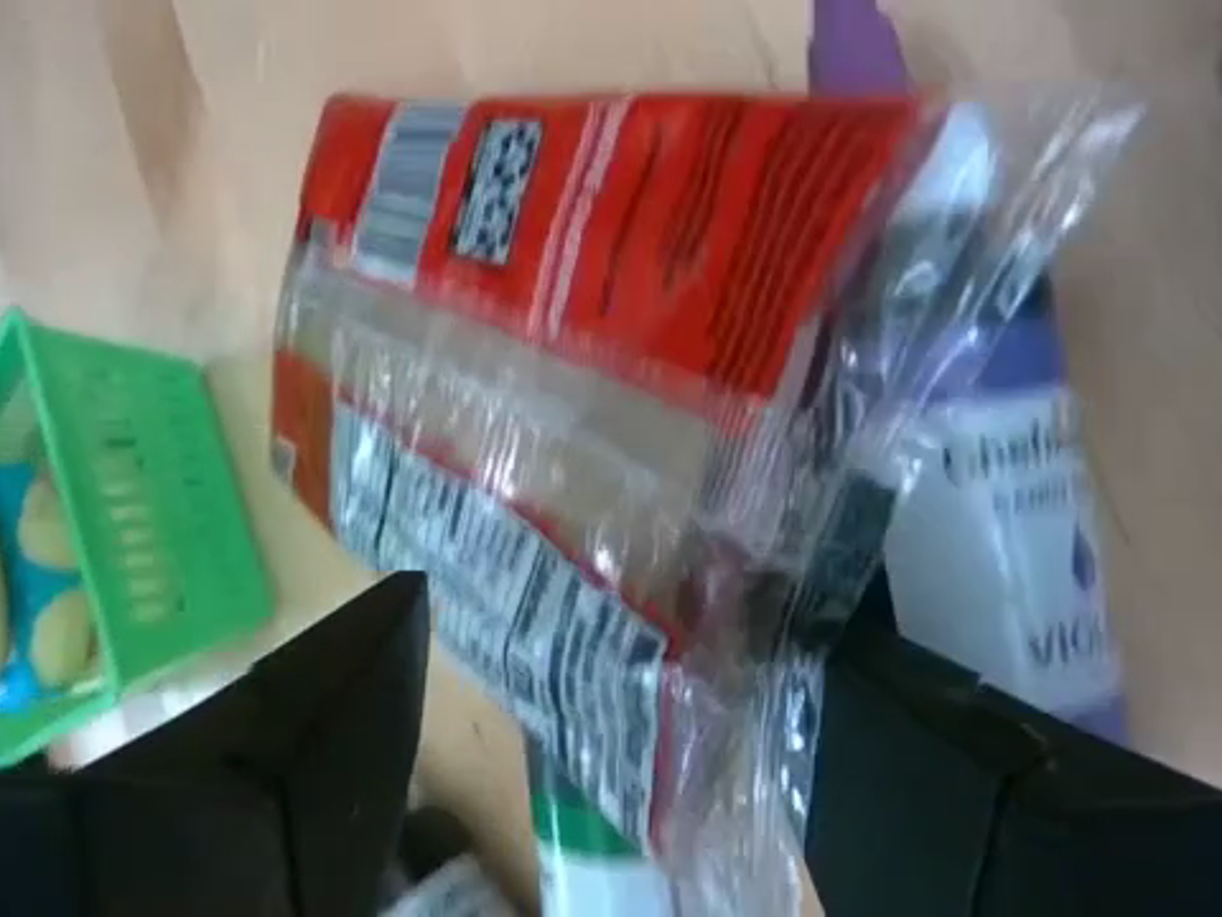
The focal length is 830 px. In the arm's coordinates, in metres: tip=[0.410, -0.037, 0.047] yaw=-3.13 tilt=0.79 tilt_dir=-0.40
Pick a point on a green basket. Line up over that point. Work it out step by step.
Green basket: at (87, 406)
Spot straight below the gripper: (582, 610)
Offset right in the picture: about -0.173 m
Offset up in the picture: about 0.029 m
Picture right, in the arm's axes = (cos(yaw), sin(yaw)) = (cos(-3.13), sin(-3.13)) = (-1.000, -0.012)
Picture up, in the arm's axes = (-sin(yaw), cos(yaw)) = (0.012, -1.000)
Move = offset right * picture right + offset up * picture up = -0.173 * (-1.000, -0.012) + 0.029 * (0.012, -1.000) = (0.173, -0.027) m
Target = tip + move = (0.410, -0.037) + (0.173, -0.027) = (0.583, -0.064) m
Length of the move = sqrt(0.173^2 + (-0.027)^2) = 0.175 m
Lined up before the move (within 0.02 m)? 0.175 >= 0.02, so no
